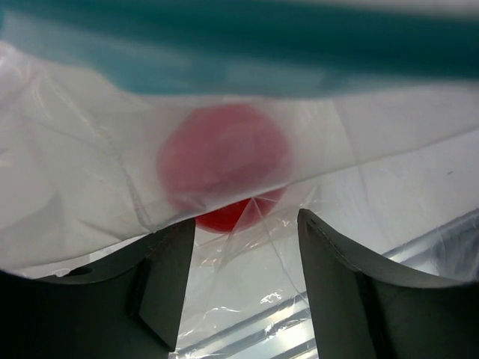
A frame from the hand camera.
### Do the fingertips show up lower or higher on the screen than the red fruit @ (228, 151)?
Lower

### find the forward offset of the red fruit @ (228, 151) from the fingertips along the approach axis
Around 3.0 in

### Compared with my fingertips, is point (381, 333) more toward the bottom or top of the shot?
Bottom

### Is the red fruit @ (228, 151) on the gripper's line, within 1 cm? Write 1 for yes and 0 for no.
0

